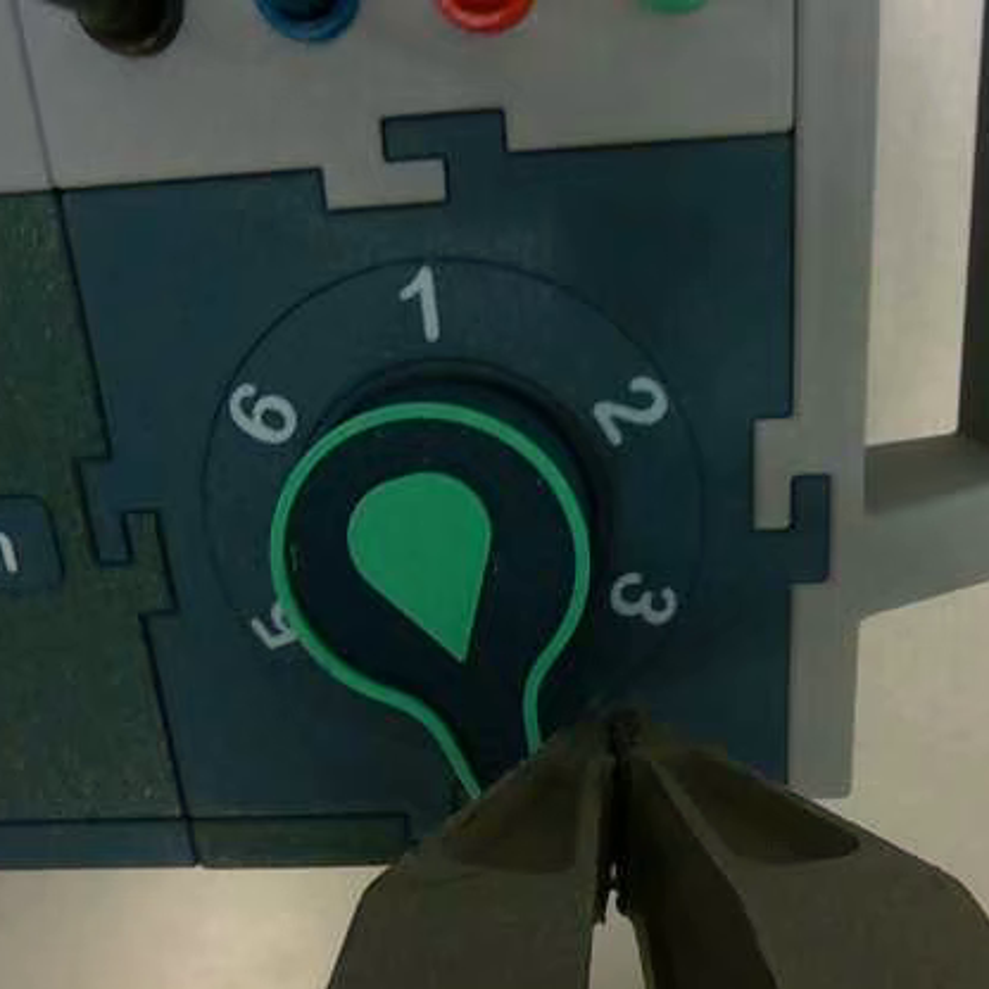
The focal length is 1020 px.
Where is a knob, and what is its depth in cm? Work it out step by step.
Position in the image: (381, 559)
Edges: (316, 440), (563, 652)
Size in the image = sqrt((563 - 316)^2 + (652 - 440)^2) = 326 px
True size: about 4.2 cm
Depth = focal length * true size / size in the image = 1020 * 4.2 / 326 = 13.1 cm
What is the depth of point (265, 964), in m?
0.29
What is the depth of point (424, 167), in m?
0.13
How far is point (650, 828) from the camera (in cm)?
11.4
